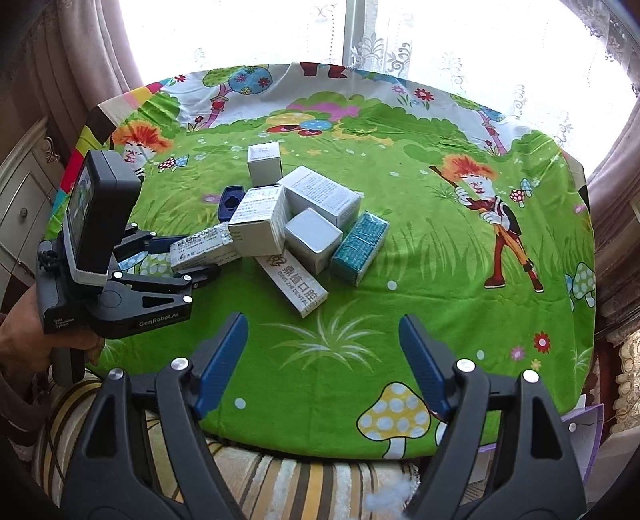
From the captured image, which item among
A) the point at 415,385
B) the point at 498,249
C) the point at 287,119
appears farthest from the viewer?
the point at 287,119

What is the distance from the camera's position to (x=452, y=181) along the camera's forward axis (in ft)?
1.07

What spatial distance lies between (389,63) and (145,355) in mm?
672

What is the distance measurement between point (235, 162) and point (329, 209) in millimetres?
190

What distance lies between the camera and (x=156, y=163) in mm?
340

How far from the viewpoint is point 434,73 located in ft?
1.41

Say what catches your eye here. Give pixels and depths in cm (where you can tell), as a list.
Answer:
- counter (460,352)
- larger white box (324,196): 24.3 cm
- small grey-white box (314,238): 21.1 cm
- teal textured box (360,248): 22.1 cm

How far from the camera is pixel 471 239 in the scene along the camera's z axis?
10.54 inches

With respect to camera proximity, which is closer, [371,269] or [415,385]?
[415,385]

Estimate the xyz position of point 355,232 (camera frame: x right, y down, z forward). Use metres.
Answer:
(0.029, -0.015, 0.231)

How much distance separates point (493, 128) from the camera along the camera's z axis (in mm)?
404

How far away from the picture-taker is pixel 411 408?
16.9 cm

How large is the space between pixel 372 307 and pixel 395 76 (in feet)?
1.73

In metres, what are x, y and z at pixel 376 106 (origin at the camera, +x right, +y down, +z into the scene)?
(0.101, -0.277, 0.415)

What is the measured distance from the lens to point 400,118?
0.41 metres

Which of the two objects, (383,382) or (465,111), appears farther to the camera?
(465,111)

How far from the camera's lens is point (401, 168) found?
0.33 metres

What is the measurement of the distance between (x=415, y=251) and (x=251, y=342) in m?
0.19
